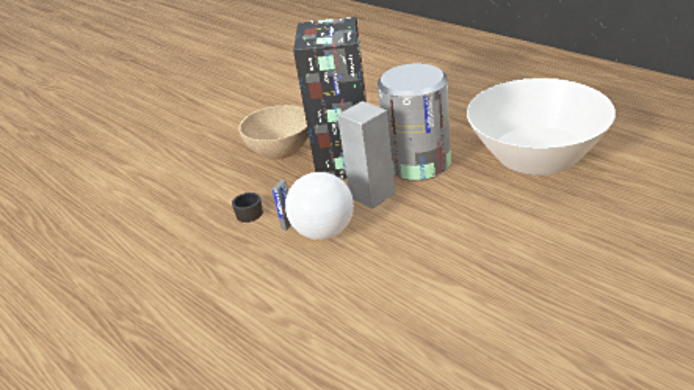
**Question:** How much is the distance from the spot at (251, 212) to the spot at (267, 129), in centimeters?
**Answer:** 17 cm.

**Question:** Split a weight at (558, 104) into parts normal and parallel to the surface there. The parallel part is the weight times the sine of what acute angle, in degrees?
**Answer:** 58 degrees.

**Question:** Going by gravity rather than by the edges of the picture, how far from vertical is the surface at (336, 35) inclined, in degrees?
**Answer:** 90 degrees.

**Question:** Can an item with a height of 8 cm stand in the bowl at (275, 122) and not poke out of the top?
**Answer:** No.

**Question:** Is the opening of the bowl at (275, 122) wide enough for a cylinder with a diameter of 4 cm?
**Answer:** Yes.

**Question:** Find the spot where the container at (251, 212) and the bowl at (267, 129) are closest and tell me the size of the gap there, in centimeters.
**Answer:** 8 cm.

